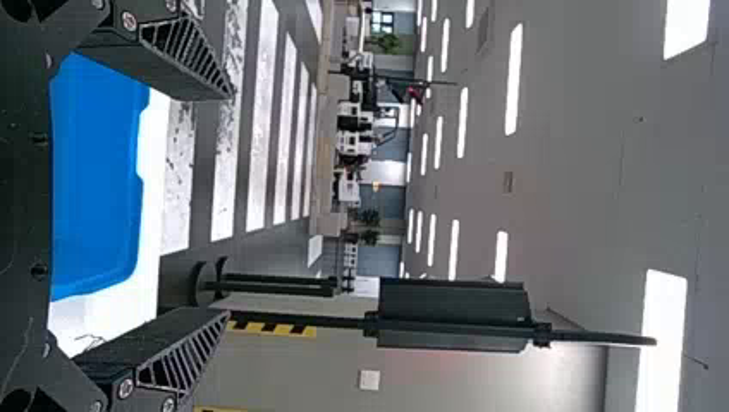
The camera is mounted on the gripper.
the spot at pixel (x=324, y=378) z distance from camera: 2.47 m
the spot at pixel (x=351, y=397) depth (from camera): 2.46 m
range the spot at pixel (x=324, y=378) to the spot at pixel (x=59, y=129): 2.42 m
